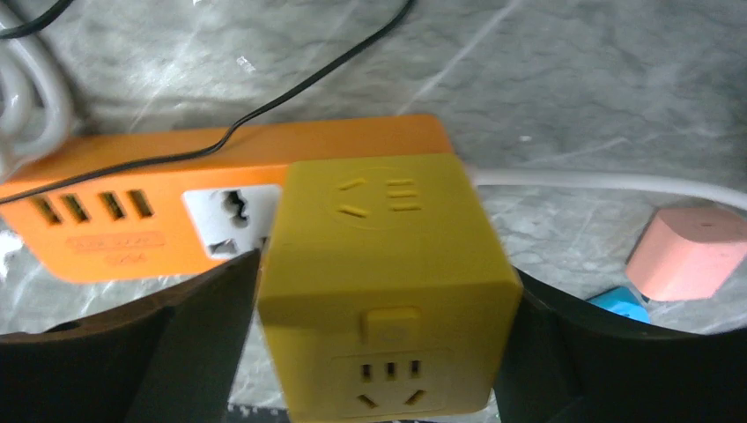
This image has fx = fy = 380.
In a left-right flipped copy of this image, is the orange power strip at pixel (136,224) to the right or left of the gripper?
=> Right
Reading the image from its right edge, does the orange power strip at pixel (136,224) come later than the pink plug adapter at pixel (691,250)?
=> Yes
